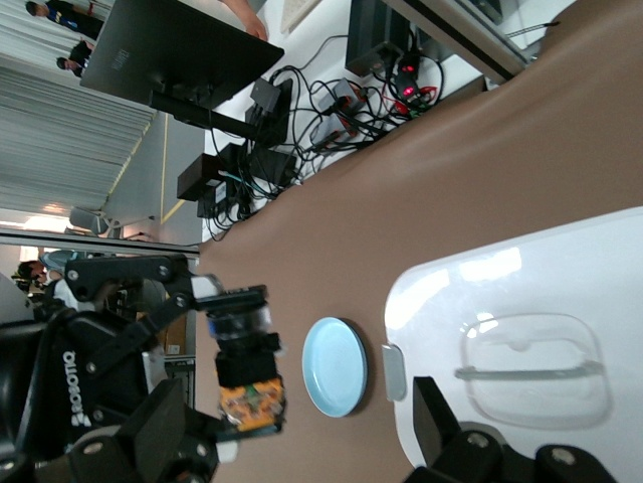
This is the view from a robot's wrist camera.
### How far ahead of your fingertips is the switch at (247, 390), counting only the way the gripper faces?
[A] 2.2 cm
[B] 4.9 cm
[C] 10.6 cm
A

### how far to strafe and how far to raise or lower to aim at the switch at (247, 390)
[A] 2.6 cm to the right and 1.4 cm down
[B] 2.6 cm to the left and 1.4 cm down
B

